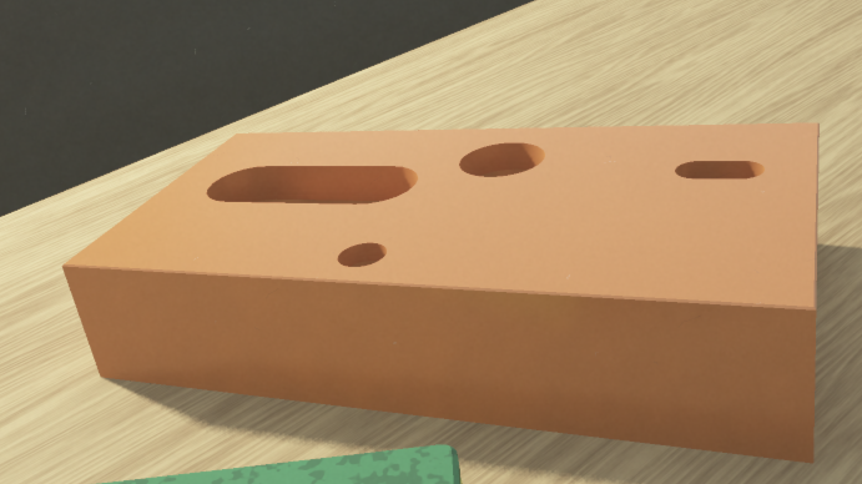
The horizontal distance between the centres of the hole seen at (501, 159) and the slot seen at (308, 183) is 64 mm.
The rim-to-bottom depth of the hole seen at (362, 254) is 6 mm.
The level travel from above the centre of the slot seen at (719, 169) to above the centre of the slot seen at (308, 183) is 127 mm.
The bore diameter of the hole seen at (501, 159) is 27 mm.
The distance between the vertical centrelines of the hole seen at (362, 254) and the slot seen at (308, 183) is 60 mm.
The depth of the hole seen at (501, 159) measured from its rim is 10 mm.
